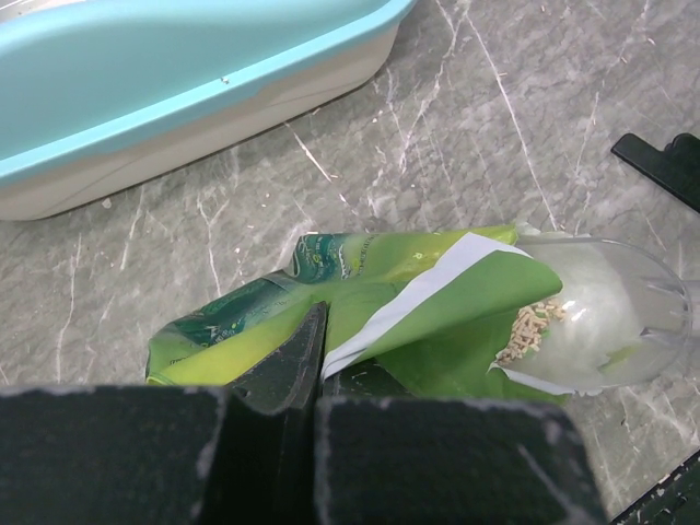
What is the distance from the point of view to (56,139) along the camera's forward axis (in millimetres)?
296

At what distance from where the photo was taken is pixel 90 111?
0.949ft

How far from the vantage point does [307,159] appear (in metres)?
0.391

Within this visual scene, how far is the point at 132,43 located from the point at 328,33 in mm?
134

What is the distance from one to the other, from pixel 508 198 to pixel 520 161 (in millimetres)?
39

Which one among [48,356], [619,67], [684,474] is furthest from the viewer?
[619,67]

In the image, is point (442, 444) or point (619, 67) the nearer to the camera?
point (442, 444)

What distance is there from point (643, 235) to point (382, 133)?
0.238 m

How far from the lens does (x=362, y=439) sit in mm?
32

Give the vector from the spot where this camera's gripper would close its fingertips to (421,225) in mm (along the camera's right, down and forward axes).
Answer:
(68, -51, 216)

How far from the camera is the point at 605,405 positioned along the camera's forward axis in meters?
0.312

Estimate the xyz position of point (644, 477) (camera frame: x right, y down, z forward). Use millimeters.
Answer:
(207, 148, 296)

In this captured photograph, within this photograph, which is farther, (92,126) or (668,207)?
(668,207)

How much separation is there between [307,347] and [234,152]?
13.13 inches

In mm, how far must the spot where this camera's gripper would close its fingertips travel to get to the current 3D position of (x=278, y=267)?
218

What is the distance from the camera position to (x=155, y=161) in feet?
1.193

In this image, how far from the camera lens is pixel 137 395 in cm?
3.4

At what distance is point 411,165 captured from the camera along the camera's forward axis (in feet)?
1.255

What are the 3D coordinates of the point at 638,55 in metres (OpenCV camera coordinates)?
(0.278, -0.201, 0.406)

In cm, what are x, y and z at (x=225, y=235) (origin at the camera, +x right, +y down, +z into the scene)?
(-10.7, -2.6, 37.2)

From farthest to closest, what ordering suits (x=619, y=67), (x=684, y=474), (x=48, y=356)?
(x=619, y=67), (x=48, y=356), (x=684, y=474)

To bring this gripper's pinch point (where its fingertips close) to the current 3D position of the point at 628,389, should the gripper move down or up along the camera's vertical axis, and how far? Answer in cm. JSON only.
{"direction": "down", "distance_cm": 7.5}

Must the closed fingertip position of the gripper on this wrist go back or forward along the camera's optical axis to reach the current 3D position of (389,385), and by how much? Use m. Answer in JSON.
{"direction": "back", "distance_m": 0.068}

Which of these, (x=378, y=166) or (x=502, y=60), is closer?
(x=378, y=166)

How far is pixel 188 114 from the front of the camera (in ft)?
1.021

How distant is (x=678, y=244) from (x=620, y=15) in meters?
0.243

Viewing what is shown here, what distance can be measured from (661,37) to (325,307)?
0.472 meters
